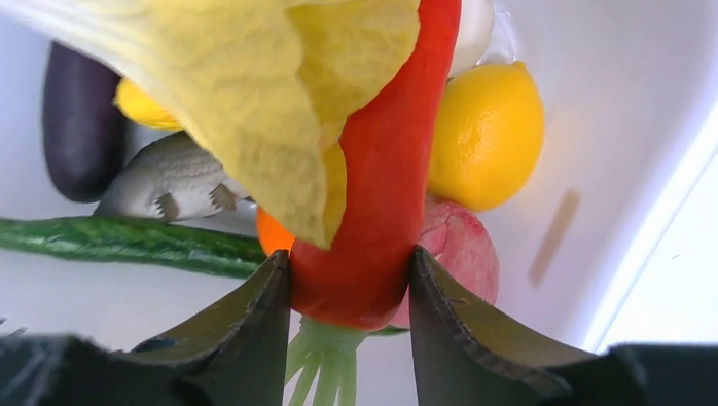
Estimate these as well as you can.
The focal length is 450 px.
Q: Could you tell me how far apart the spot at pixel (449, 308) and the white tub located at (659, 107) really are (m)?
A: Best guess: 0.137 m.
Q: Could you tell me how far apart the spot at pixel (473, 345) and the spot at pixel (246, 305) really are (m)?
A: Best guess: 0.047 m.
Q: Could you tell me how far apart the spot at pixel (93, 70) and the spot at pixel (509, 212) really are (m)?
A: Best guess: 0.255 m.
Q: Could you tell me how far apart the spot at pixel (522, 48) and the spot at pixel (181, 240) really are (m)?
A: Best guess: 0.226 m.
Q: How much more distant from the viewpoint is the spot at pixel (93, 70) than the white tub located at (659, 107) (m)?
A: The spot at pixel (93, 70) is farther by 0.096 m.
